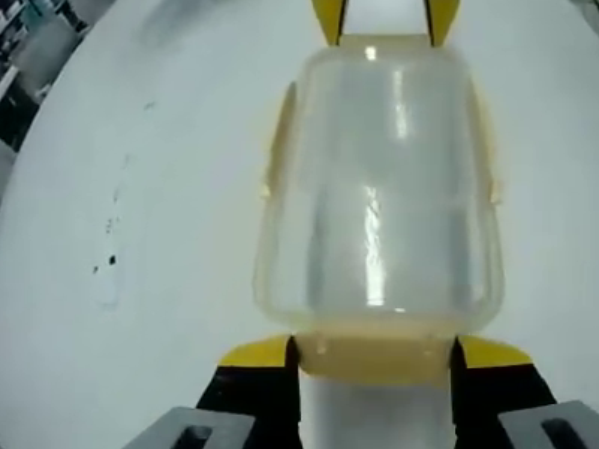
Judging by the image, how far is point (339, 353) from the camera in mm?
115

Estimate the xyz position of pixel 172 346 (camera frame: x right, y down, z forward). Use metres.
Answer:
(-0.115, 0.107, 0.248)

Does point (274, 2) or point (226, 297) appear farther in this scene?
point (274, 2)

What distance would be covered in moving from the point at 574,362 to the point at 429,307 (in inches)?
4.89

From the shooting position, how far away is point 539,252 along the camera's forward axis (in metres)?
0.180

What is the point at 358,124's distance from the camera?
208 mm

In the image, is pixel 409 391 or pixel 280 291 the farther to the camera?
pixel 280 291

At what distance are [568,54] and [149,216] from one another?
0.494 meters

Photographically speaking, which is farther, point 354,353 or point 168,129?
point 168,129

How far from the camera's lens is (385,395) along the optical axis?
0.185m

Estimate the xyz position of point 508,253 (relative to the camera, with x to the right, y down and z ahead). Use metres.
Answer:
(0.145, 0.025, 0.189)

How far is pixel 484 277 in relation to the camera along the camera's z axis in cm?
17.8

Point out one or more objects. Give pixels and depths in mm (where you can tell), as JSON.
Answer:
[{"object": "white table", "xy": [108, 129], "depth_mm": 403}, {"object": "clear plastic food container", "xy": [378, 181]}]

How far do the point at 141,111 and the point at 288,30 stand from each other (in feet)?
0.750

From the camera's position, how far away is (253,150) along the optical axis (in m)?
0.290

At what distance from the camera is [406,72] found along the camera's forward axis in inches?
8.05

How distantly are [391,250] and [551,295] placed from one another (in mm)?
124

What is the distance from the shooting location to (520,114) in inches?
8.59
